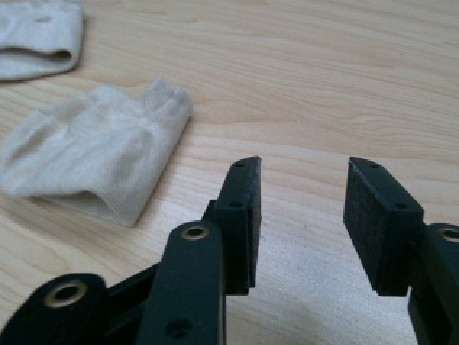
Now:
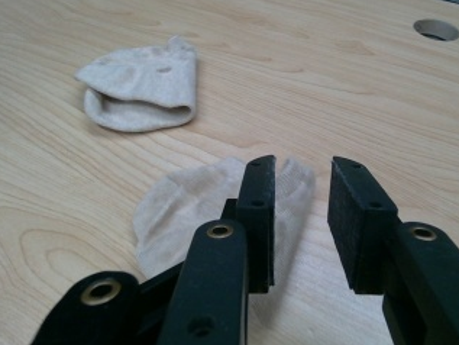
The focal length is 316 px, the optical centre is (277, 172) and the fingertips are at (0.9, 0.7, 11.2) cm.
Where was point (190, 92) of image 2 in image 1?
[71, 38]
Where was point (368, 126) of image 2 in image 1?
[254, 61]
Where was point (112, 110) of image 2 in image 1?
out of view
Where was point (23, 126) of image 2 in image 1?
out of view
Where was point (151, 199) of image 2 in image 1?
[20, 131]
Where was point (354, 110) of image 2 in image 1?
[242, 49]
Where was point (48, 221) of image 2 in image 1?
out of view
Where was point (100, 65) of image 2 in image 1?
out of view
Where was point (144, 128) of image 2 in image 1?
[21, 75]
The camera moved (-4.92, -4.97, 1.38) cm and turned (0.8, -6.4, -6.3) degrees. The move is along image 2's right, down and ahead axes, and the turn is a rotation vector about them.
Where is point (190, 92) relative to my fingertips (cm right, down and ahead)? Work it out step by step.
In image 1: (71, 38)
Lens distortion: small
Without the rotation = (71, 38) rotated by (-0.8, 6.4, 6.3) degrees = (133, 33)
Shift in y = 33 - 92 = -59 px
Pixels from centre = 33 - 172 = -139 px
Depth = (focal length · move down - pixels from centre · move ahead) / shift = (316 · (-4.97) - (-139) · 1.38) / (-59) = (-1570.52 - (-191.82)) / (-59) = -1378.7 / (-59) = 23.4 cm
Right of the camera = (x - centre x) · depth / focal length = (190 - 277) · 23.4 / 316 = -6.4 cm
Down from the camera = (y - centre y) · depth / focal length = (92 - 172) · 23.4 / 316 = -5.9 cm
From the fingertips = (right, down, depth) - fingertips = (-6.4, -5.9, 23.4) - (0.9, 0.7, 11.2) = (-7.3, -6.6, 12.2) cm
Is that point where the fingertips would close? no
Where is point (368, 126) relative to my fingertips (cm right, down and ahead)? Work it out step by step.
In image 1: (254, 61)
Lens distortion: small
Without the rotation = (254, 61) rotated by (-0.8, 6.4, 6.3) degrees = (301, 66)
Shift in x = 301 - 368 = -67 px
Pixels from centre = 301 - 277 = 24 px
Depth = (focal length · move right - pixels from centre · move ahead) / shift = (316 · (-4.92) - 24 · 1.38) / (-67) = (-1554.72 - 33.12) / (-67) = -1587.84 / (-67) = 23.7 cm
Right of the camera = (x - centre x) · depth / focal length = (368 - 277) · 23.7 / 316 = 6.8 cm
Down from the camera = (y - centre y) · depth / focal length = (126 - 172) · 23.7 / 316 = -3.5 cm
From the fingertips = (right, down, depth) - fingertips = (6.8, -3.5, 23.7) - (0.9, 0.7, 11.2) = (5.9, -4.2, 12.5) cm
Is that point where the fingertips would close? no
